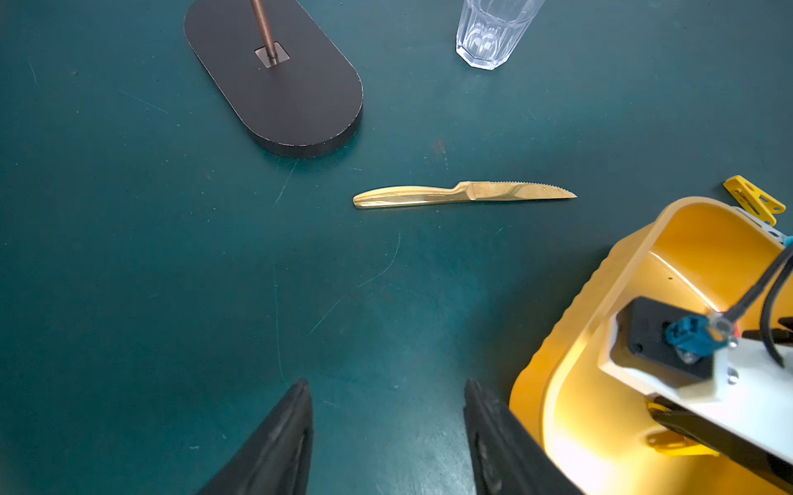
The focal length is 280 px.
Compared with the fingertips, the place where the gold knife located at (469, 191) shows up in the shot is higher.
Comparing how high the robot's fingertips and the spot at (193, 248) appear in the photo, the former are lower.
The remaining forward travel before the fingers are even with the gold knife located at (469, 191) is 192 millimeters.
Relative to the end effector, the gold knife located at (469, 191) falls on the right.
